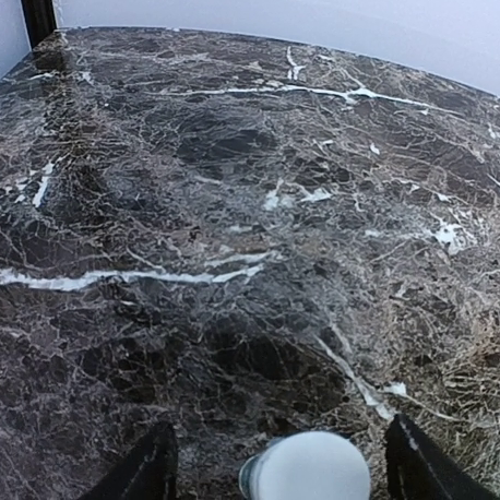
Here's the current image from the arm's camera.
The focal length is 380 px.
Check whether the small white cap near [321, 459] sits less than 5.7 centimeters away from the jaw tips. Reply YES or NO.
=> YES
